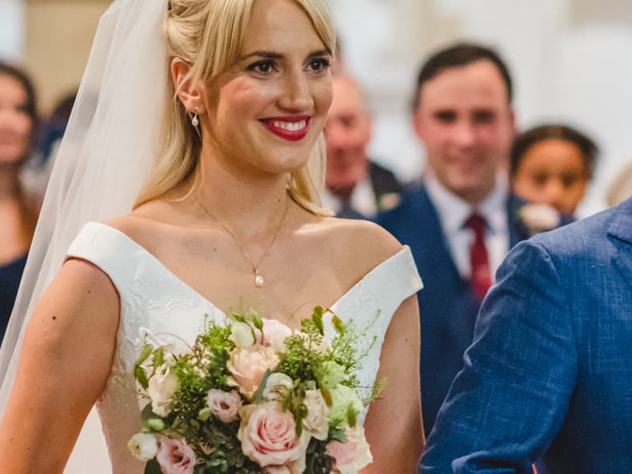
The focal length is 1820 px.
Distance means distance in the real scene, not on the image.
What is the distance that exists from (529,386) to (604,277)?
0.69 feet

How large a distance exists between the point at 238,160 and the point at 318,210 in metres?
0.23

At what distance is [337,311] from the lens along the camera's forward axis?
302 centimetres

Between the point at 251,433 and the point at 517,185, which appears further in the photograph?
the point at 517,185

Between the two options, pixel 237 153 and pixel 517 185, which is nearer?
pixel 237 153

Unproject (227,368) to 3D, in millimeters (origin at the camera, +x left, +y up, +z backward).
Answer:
(131, -194, -2693)

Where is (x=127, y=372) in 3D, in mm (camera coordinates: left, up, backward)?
(306, -220, -2953)

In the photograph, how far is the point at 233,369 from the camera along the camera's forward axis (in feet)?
8.78

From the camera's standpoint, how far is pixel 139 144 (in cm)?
323

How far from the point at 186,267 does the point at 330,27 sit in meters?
0.48

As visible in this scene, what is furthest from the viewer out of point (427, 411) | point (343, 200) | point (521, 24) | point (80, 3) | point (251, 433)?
point (521, 24)

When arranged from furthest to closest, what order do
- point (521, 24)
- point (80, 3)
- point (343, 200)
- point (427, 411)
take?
point (521, 24) → point (80, 3) → point (343, 200) → point (427, 411)

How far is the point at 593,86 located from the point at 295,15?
1304 centimetres

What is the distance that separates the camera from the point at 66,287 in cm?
295

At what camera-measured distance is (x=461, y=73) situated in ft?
18.7

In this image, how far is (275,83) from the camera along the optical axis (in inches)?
118

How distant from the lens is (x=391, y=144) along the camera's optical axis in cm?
1562

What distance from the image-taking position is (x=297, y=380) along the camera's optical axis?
8.73 feet

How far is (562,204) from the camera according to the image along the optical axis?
7.09 meters

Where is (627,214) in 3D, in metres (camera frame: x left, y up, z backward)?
(-0.49, 0.04, -2.88)

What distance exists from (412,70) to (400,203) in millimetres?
10258

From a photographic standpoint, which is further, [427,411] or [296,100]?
[427,411]

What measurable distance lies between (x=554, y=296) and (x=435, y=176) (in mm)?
2782
